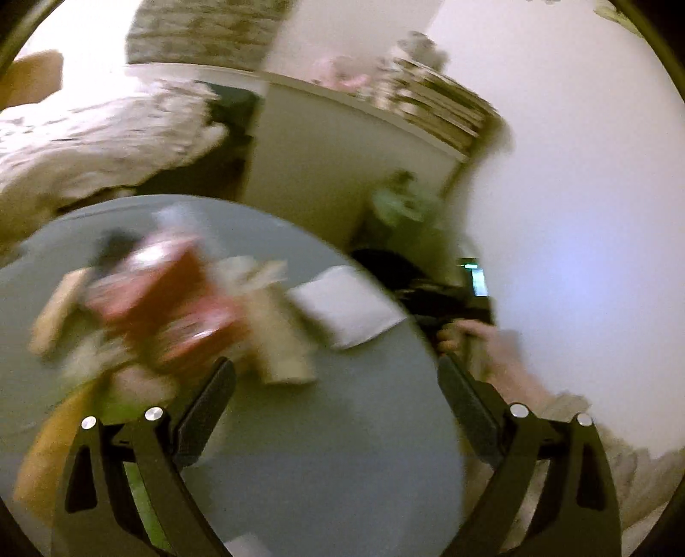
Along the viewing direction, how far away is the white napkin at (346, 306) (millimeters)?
267 mm.
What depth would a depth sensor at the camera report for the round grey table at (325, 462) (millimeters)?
166 mm.
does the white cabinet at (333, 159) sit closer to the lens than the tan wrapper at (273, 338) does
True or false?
False.
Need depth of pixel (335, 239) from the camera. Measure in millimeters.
822 mm.
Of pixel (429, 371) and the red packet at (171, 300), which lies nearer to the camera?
The red packet at (171, 300).
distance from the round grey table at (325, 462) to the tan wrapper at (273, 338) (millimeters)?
105 mm.
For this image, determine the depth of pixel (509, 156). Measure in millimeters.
527 mm.
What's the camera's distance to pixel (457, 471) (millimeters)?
187 mm.
